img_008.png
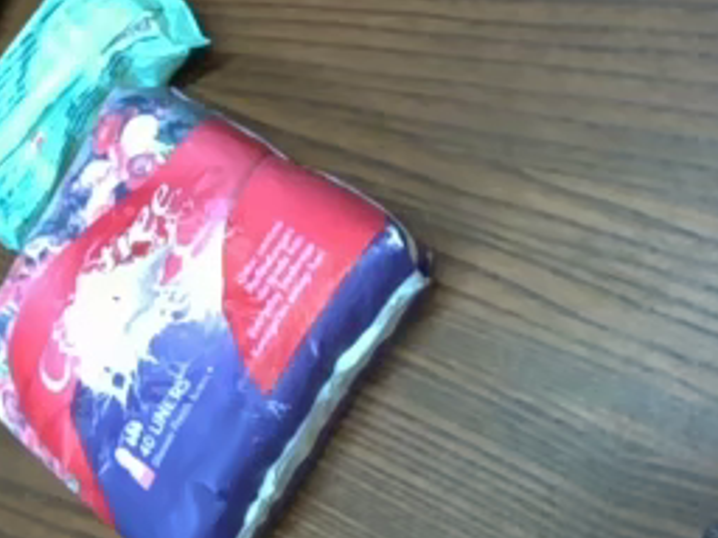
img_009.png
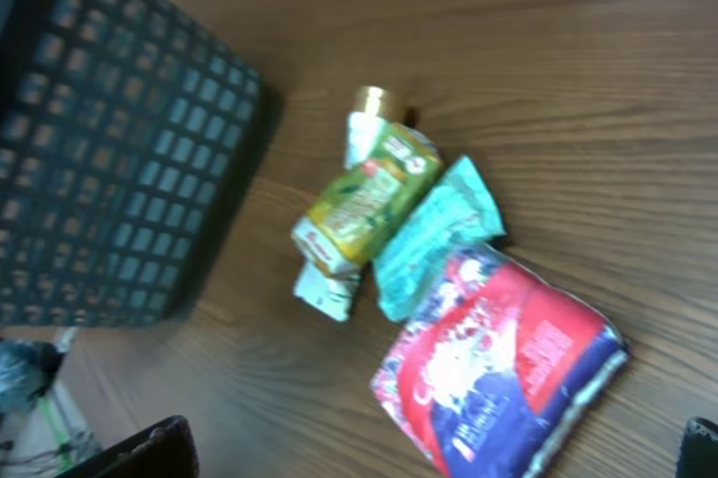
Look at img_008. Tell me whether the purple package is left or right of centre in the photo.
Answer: Left.
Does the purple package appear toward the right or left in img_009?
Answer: Right.
